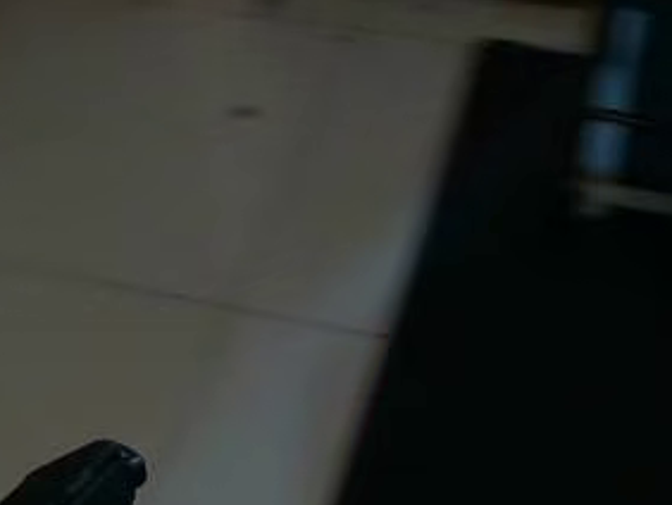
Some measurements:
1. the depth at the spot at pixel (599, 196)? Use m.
around 1.183 meters
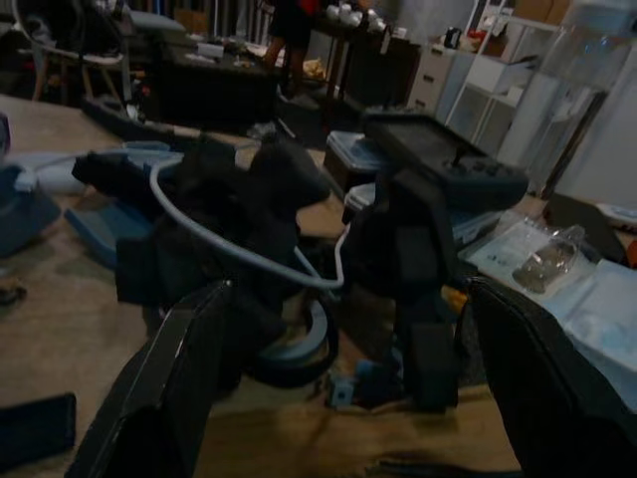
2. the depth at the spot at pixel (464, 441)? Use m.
around 0.181 meters
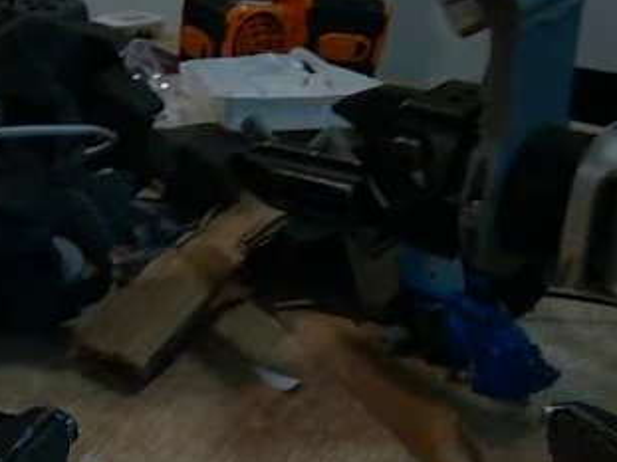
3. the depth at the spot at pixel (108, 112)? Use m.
around 0.381 meters
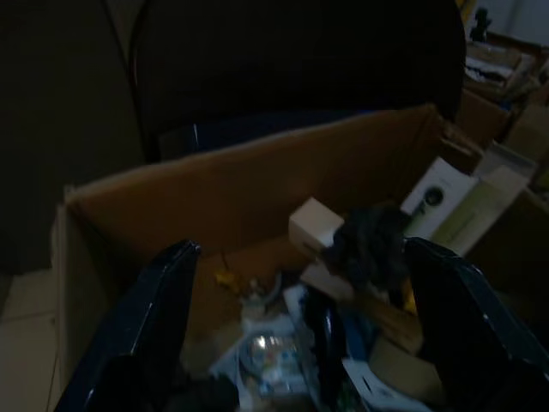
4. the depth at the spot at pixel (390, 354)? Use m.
around 0.338 meters
